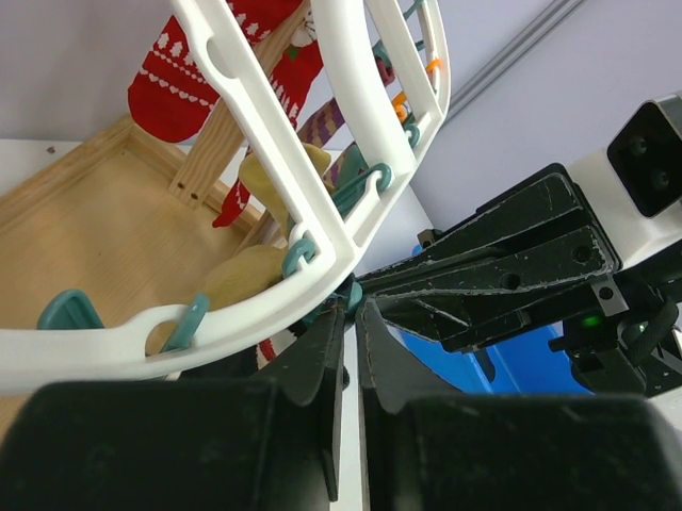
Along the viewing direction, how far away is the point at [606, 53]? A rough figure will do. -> Roughly 0.73 m.
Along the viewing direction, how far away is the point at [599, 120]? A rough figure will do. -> Roughly 0.75 m.
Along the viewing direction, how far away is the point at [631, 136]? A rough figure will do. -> Roughly 0.18 m.
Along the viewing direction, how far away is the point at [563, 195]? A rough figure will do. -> Roughly 0.19 m.
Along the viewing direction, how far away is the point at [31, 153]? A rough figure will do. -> Roughly 0.49 m.
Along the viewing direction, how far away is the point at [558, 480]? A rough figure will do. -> Roughly 0.03 m.
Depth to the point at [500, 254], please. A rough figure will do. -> 0.20 m or so.
